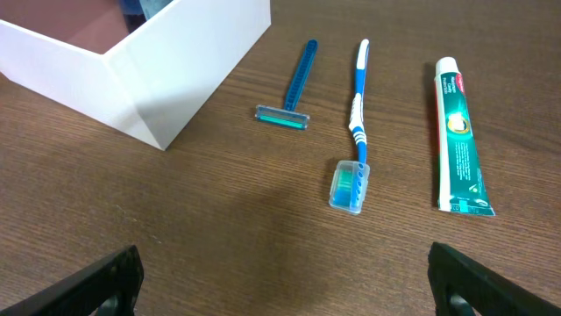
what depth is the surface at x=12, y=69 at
24.3 cm.
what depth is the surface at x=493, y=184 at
20.7 cm.
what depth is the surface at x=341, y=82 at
26.7 cm.
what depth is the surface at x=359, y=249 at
18.5 cm.
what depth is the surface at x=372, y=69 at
27.6 cm.
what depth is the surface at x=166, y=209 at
20.3 cm.
